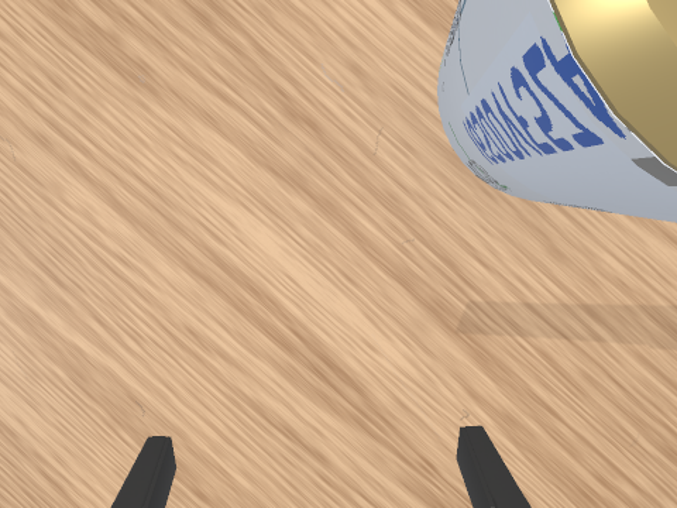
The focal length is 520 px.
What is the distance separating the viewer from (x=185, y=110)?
0.167 meters

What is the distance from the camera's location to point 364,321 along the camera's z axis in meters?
0.169

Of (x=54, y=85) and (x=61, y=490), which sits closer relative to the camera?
(x=54, y=85)

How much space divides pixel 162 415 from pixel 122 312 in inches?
1.57

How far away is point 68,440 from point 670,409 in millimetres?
205

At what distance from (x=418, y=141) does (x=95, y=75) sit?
10.9cm

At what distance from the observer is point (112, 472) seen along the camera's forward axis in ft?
0.620

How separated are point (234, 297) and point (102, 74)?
0.282 ft

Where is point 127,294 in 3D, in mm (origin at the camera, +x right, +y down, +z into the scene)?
(-74, 14, 178)

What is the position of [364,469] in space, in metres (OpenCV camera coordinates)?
(0.009, 0.073, 0.176)

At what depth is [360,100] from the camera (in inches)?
6.28

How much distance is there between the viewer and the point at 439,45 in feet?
0.507

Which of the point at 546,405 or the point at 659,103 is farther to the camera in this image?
the point at 546,405

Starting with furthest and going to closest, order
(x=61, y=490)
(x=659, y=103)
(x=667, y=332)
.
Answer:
(x=61, y=490) → (x=667, y=332) → (x=659, y=103)

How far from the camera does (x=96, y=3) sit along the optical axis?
0.543 ft

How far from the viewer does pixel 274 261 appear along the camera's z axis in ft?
0.558

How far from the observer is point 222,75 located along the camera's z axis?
0.537ft
